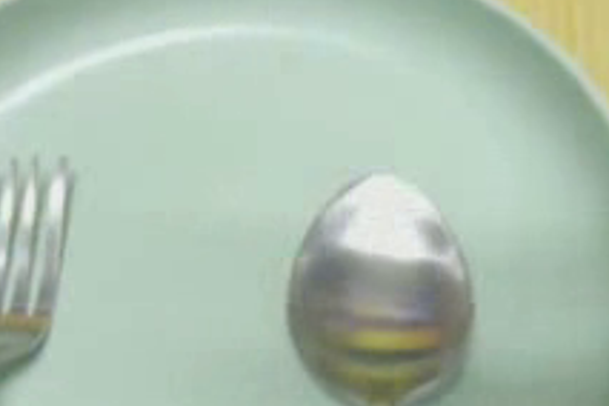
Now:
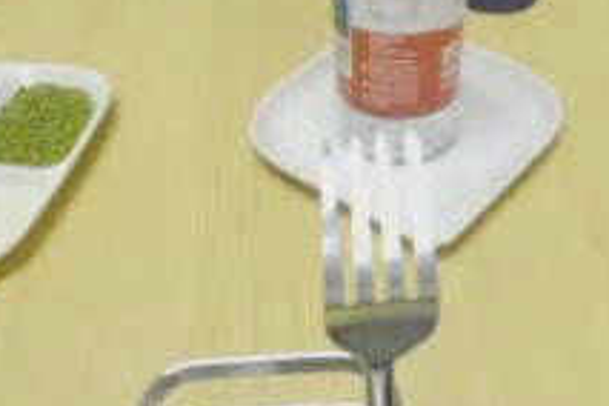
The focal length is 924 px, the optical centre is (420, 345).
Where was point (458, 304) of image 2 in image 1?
out of view
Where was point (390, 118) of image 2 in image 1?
out of view
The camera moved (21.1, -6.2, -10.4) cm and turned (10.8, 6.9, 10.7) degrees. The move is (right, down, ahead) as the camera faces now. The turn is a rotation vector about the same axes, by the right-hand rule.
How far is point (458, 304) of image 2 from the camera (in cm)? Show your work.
In image 1: out of view, so can't triangulate
Depth by eye ≈ 37.9 cm
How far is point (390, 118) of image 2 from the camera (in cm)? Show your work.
In image 1: out of view, so can't triangulate
Depth by eye ≈ 40.5 cm
